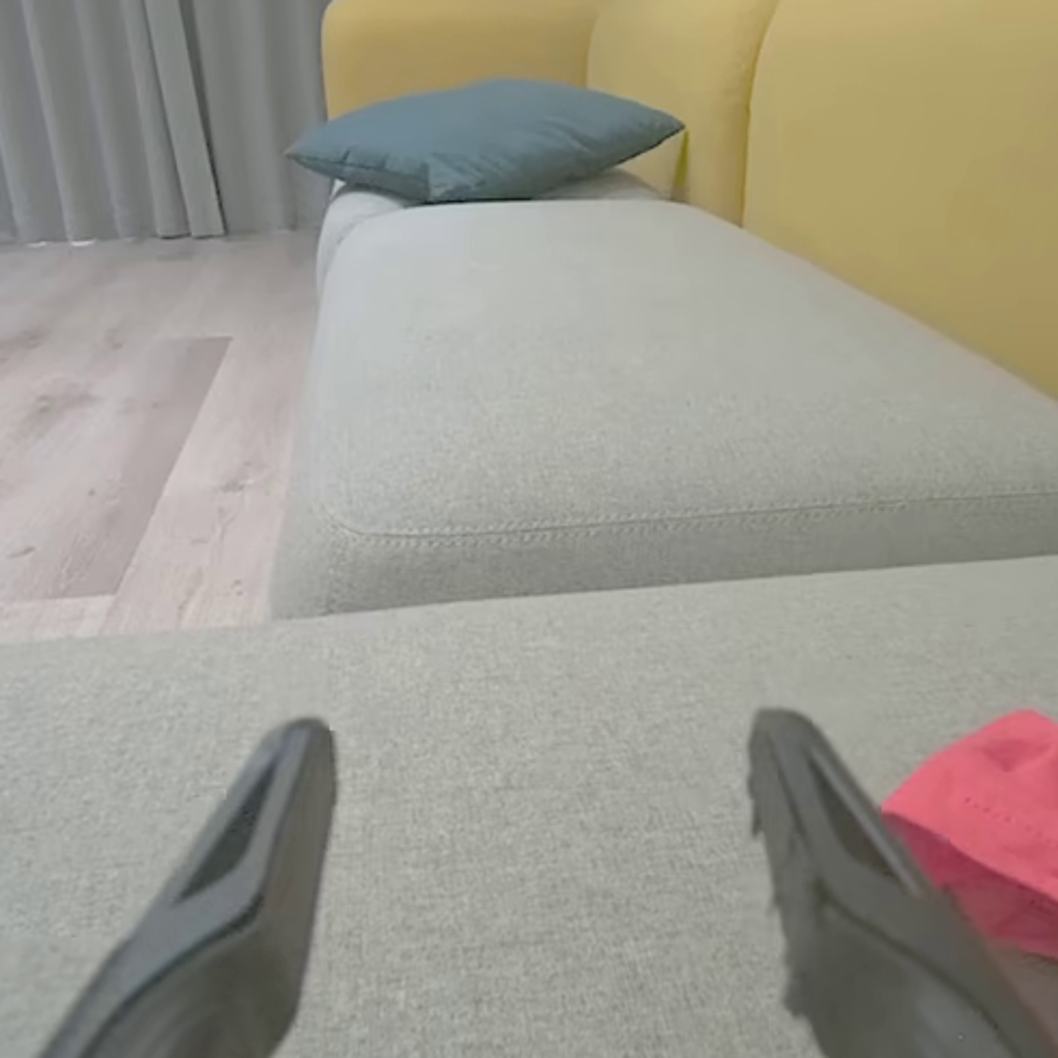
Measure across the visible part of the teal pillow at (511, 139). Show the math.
Actual size: about 64.9 cm
Endpoints: (291, 149), (677, 132)
Apparent size = sqrt((677 - 291)^2 + (149 - 132)^2) = 386 px
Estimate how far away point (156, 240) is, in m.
3.408
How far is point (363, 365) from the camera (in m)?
0.837
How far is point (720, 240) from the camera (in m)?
1.267
